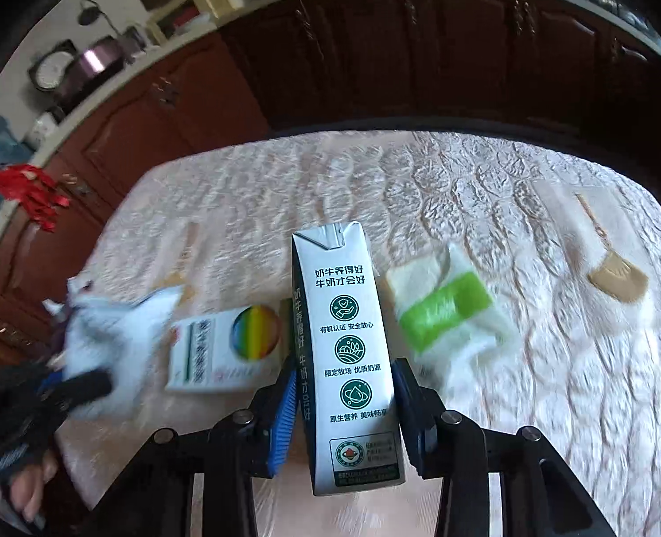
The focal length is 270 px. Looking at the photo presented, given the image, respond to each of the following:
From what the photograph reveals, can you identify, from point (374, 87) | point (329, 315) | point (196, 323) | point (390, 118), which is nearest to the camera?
point (329, 315)

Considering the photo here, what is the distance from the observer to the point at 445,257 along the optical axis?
0.528ft

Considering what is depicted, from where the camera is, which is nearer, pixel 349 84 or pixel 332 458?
pixel 332 458

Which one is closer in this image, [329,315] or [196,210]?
[329,315]

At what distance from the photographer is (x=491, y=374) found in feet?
0.383

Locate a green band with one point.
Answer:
(445, 312)

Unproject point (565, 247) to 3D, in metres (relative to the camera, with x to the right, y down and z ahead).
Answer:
(0.159, -0.020, 0.136)

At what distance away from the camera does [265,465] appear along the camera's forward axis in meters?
0.058

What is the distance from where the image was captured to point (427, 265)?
0.162 m

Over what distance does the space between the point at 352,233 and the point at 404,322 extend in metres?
0.061

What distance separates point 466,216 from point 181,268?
0.813 ft

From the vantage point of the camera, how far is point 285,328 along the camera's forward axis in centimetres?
16.8

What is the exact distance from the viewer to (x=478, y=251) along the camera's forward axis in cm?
15.6

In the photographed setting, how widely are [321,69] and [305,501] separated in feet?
4.103

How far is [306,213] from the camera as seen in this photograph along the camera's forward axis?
21.8cm

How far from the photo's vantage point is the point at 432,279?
0.155 meters

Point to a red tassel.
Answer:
(29, 195)

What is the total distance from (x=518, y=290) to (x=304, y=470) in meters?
0.160

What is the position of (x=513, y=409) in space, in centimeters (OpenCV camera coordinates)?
(9.3, 6.9, 10.3)

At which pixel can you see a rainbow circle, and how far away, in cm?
(256, 332), 17.0 cm
